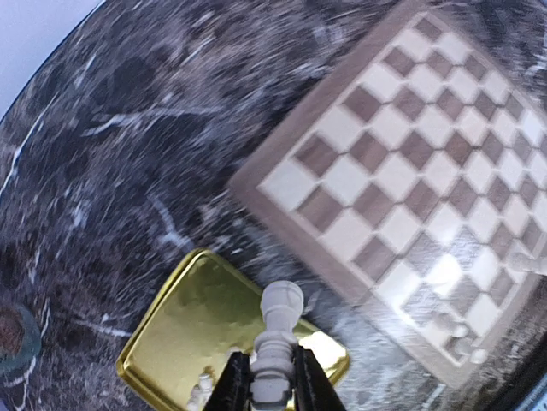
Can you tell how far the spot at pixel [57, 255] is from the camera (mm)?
Approx. 276 millimetres.
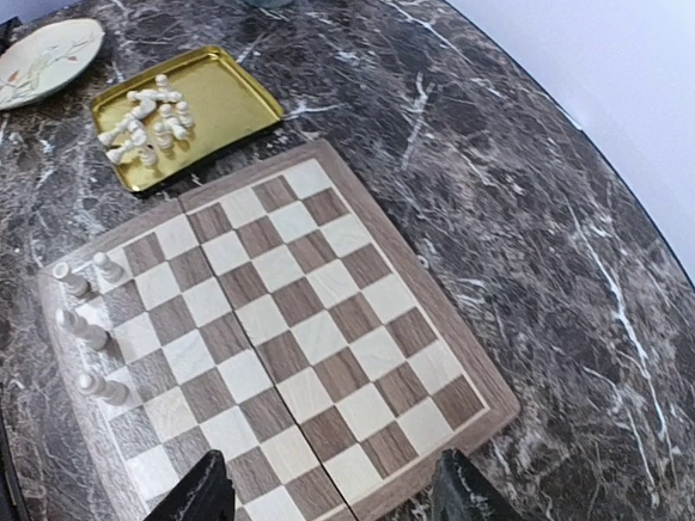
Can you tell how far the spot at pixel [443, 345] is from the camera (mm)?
Approx. 290 millimetres.
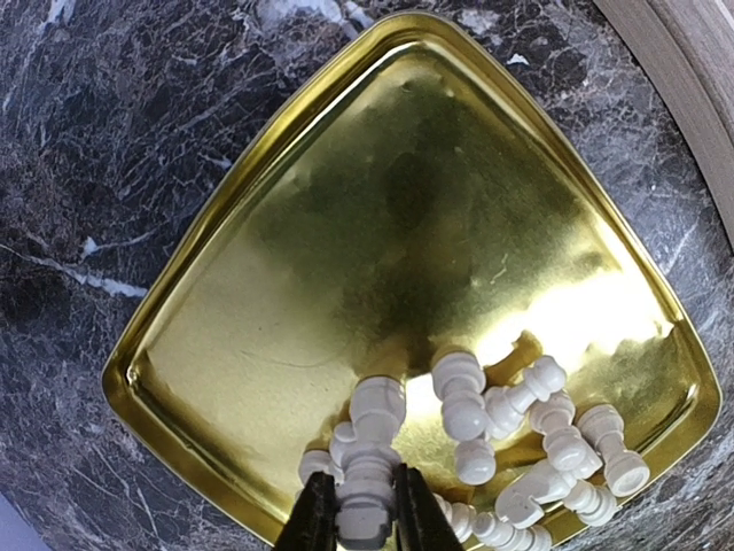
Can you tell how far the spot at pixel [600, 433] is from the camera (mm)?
Approx. 104 millimetres.
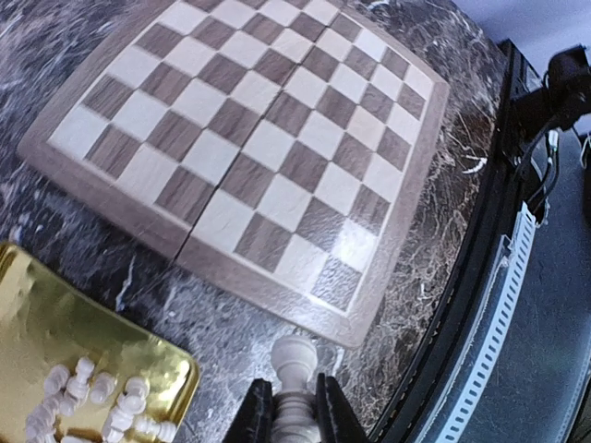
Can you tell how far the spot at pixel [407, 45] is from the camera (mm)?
Approx. 318 millimetres.
